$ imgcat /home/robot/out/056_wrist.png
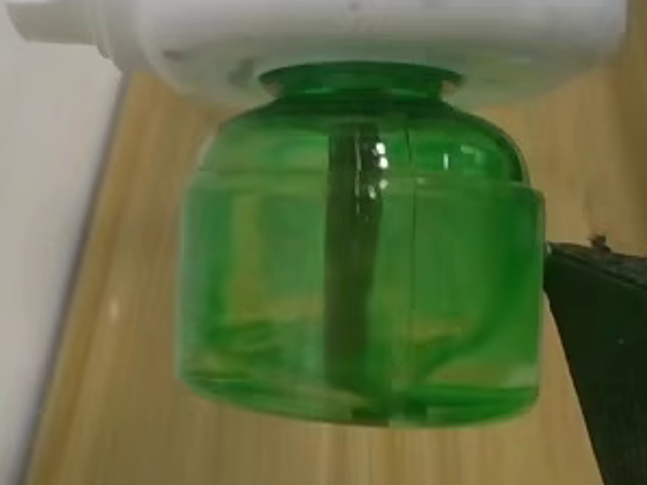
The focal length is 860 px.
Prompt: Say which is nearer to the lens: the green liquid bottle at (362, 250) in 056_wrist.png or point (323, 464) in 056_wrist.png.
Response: The green liquid bottle at (362, 250) in 056_wrist.png.

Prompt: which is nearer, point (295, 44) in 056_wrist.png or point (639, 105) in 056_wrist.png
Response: Point (295, 44) in 056_wrist.png.

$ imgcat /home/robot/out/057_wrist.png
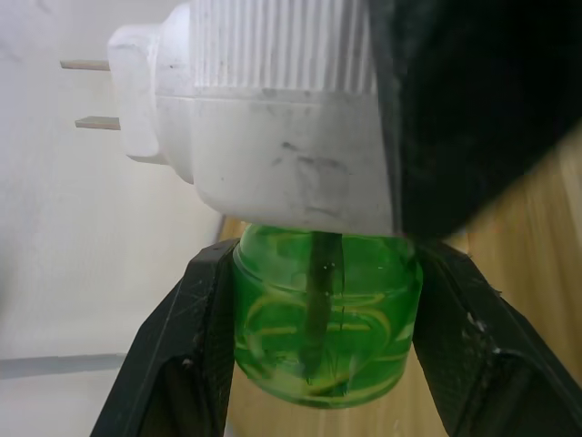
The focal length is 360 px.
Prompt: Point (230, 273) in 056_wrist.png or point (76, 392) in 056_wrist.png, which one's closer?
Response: Point (230, 273) in 056_wrist.png.

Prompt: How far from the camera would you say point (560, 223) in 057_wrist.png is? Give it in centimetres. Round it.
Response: 20 cm.

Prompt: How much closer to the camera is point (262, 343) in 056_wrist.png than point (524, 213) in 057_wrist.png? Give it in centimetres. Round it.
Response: 11 cm.

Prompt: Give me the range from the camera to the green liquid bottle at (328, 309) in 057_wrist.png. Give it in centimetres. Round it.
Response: 7 cm.

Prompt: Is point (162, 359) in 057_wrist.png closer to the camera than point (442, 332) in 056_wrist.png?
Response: Yes.

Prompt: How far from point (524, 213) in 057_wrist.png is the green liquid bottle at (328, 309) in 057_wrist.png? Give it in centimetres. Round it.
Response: 19 cm.

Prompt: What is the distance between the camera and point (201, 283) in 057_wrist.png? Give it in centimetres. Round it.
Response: 7 cm.

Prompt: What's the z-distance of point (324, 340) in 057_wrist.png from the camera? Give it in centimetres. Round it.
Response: 7 cm.

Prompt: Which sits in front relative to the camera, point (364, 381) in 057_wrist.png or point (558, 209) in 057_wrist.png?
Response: Point (364, 381) in 057_wrist.png.

